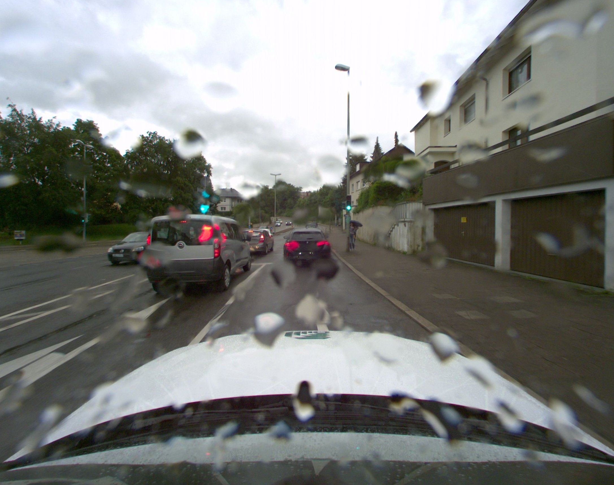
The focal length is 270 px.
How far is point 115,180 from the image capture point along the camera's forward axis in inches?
1860

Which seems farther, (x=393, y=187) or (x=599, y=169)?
(x=393, y=187)

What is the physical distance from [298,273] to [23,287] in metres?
7.68

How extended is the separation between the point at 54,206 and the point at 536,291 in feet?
155

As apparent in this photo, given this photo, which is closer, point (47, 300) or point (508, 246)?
point (47, 300)

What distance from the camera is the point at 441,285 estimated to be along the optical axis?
669 cm

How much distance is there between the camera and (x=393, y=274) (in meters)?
8.36

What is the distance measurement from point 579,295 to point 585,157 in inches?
117

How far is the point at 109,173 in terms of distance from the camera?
138 feet

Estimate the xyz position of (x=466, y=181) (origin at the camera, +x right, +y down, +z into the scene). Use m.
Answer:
(5.85, -2.21, 9.99)

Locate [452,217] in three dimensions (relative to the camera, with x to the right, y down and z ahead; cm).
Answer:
(608, -103, 1148)

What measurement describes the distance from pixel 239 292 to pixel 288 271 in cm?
351

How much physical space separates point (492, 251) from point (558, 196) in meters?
2.71

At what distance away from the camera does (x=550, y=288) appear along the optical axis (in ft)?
20.4

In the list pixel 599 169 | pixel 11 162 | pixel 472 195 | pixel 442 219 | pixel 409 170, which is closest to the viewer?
pixel 599 169

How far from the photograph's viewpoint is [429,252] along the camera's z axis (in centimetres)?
1299

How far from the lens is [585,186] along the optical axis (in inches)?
241

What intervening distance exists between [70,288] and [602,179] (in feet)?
41.6

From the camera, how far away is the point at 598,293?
18.7 ft

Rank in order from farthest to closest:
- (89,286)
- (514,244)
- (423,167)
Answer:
1. (423,167)
2. (514,244)
3. (89,286)

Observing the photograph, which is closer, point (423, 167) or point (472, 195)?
point (472, 195)

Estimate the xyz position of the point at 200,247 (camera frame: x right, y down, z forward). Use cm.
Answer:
(-240, 9, 617)

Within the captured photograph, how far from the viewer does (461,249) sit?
1091cm
